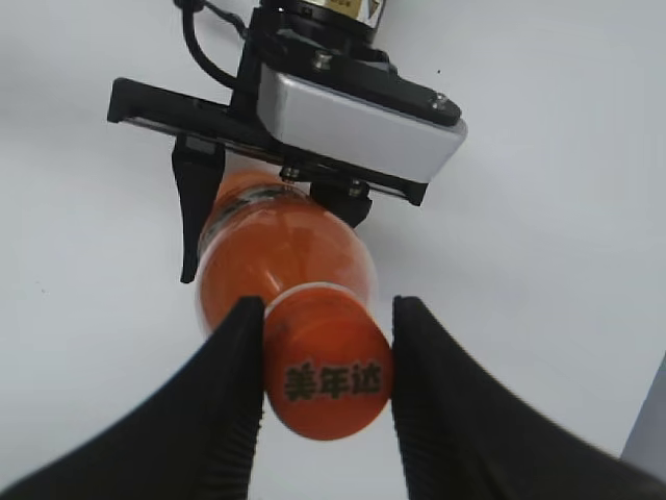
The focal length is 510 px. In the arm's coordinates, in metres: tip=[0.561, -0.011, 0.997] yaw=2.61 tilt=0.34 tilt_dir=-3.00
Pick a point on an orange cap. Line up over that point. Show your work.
Orange cap: pixel (327, 353)
Spot straight below the gripper: (330, 339)
Offset right in the image: about -0.004 m
Offset up in the image: about 0.001 m
Image right, in the arm's axes = (cos(yaw), sin(yaw)) = (cos(2.61), sin(2.61)) = (-0.862, 0.507)
Image up, in the arm's axes = (-sin(yaw), cos(yaw)) = (-0.507, -0.862)
Move = offset right * image right + offset up * image up = -0.004 * (-0.862, 0.507) + 0.001 * (-0.507, -0.862) = (0.003, -0.003) m
Target = tip + move = (0.561, -0.011) + (0.003, -0.003) = (0.564, -0.014) m
Distance to move = sqrt(0.003^2 + (-0.003)^2) = 0.004 m
Lined up already (within 0.02 m)? 0.004 < 0.02, so yes
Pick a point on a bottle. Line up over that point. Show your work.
Bottle: pixel (272, 245)
Spot straight below the gripper: (330, 339)
Offset right in the image: about -0.007 m
Offset up in the image: about 0.013 m
Image right, in the arm's axes = (cos(yaw), sin(yaw)) = (cos(2.61), sin(2.61)) = (-0.862, 0.507)
Image up, in the arm's axes = (-sin(yaw), cos(yaw)) = (-0.507, -0.862)
Move = offset right * image right + offset up * image up = -0.007 * (-0.862, 0.507) + 0.013 * (-0.507, -0.862) = (-0.001, -0.015) m
Target = tip + move = (0.561, -0.011) + (-0.001, -0.015) = (0.560, -0.026) m
Distance to move = sqrt((-0.001)^2 + (-0.015)^2) = 0.015 m
Lined up already (within 0.02 m)? 0.015 < 0.02, so yes
